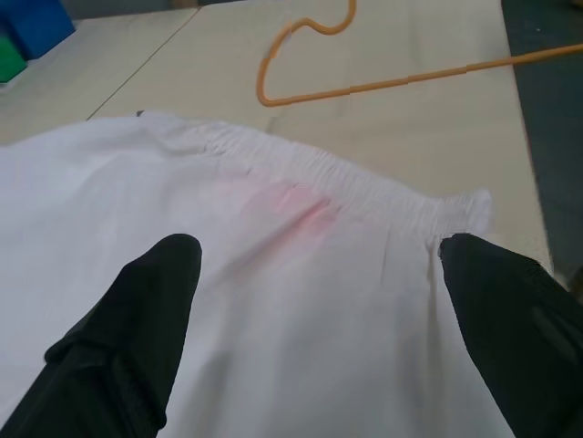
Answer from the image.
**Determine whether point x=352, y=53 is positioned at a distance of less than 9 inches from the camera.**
No.

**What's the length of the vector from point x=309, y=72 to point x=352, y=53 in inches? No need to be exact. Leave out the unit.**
2

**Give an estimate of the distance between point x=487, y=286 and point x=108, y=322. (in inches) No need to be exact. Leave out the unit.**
3

